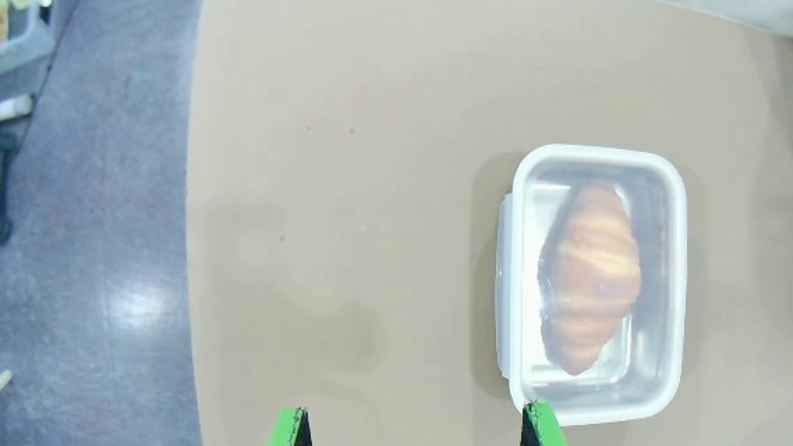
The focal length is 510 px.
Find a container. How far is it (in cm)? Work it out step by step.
Position in the image: (633, 379)
Endpoints: (591, 147), (591, 423)
Apparent span = 423 − 147 = 276 px
Actual span ≈ 21.2 cm
Distance from the camera = focal length × actual span / apparent span = 510 × 21.2 / 276 = 39.2 cm
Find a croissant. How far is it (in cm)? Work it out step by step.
Position in the image: (590, 271)
Endpoints: (585, 187), (594, 363)
Apparent span = √((594 − 585)² + (363 − 187)²) = 176 px
Actual span ≈ 14.0 cm
Distance from the camera = focal length × actual span / apparent span = 510 × 14.0 / 176 = 40.6 cm
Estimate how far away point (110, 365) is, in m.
1.150
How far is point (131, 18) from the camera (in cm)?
108.4
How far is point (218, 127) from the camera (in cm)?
34.6
